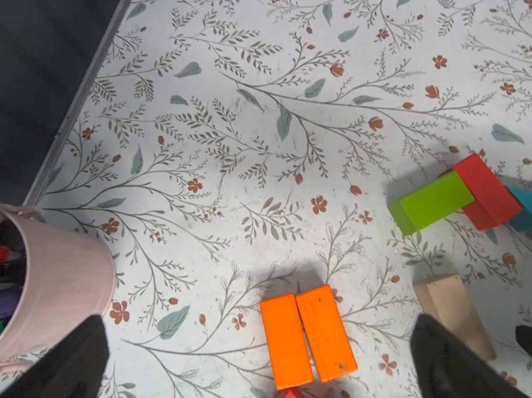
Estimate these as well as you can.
The length of the green brick @ (444, 196) is about 6.6 cm.
The depth at the green brick @ (444, 196) is 27.5 cm.
